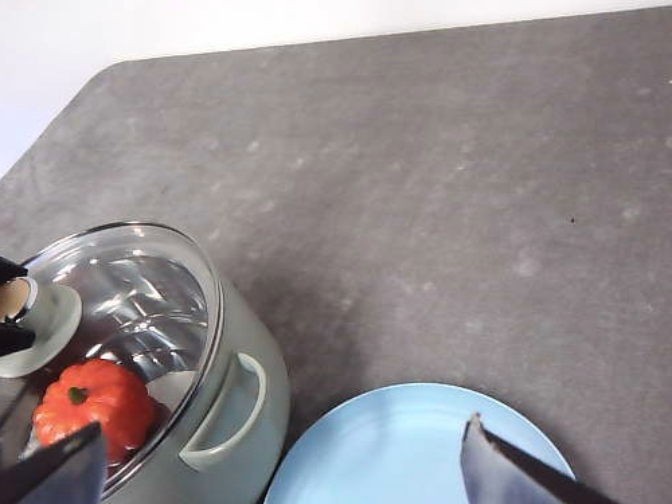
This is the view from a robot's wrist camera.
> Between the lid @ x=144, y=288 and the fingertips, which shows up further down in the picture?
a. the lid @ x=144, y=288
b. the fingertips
b
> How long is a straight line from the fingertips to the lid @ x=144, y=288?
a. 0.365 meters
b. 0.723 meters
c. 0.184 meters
a
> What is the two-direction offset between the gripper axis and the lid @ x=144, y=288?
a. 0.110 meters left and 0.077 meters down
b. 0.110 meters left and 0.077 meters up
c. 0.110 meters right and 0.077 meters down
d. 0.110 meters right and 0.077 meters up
a
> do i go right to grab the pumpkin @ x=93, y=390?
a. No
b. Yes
a
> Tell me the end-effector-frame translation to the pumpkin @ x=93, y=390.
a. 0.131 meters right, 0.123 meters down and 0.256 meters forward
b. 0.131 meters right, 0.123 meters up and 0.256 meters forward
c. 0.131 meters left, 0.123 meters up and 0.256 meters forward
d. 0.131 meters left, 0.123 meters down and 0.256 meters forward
d
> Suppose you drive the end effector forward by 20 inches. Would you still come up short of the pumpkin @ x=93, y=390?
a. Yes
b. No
b
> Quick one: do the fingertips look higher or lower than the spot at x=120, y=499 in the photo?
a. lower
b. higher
b
